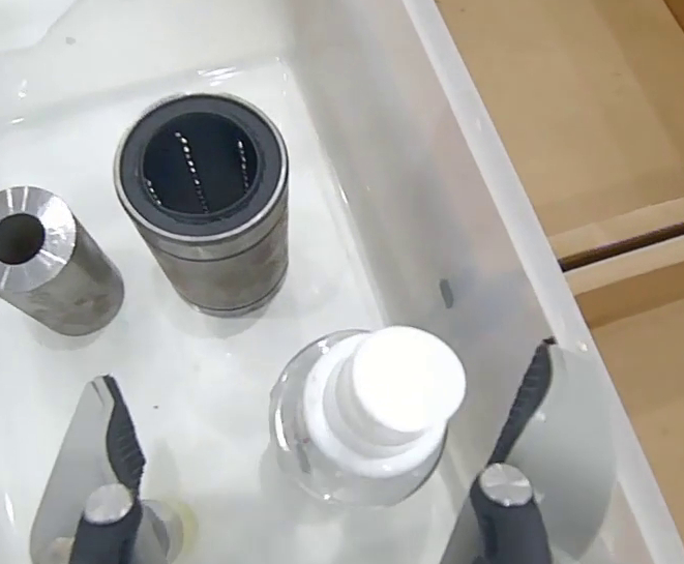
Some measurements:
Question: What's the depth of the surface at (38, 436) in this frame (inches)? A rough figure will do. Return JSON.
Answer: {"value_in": 7}

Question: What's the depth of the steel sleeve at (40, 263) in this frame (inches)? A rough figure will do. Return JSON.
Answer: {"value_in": 6}

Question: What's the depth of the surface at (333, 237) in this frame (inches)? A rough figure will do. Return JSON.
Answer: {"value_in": 9}

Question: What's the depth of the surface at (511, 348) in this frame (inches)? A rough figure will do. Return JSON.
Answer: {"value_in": 5}

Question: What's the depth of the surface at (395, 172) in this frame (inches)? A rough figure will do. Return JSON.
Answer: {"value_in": 7}

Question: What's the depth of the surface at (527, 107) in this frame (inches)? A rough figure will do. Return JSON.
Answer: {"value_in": 10}

